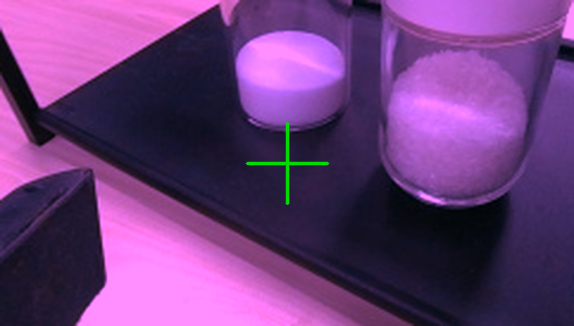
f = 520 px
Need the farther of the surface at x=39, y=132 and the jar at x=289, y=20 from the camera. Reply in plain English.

The surface at x=39, y=132, by depth.

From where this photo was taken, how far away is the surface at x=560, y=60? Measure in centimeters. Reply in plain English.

I'd say 28.0 cm.

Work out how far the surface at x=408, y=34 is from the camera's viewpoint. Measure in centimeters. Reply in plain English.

Maybe 16.3 cm.

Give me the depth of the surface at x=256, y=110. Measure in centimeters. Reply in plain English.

Maybe 25.1 cm.

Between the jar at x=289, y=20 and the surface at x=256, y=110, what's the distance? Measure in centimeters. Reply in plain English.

roughly 5.5 cm

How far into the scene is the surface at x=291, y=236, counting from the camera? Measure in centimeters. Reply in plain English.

20.0 cm.

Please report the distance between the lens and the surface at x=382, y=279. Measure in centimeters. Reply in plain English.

Around 18.8 cm.

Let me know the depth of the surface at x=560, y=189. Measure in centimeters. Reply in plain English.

Depth: 21.4 cm.

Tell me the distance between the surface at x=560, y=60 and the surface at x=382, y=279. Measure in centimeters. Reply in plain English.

The distance is about 17.8 cm.

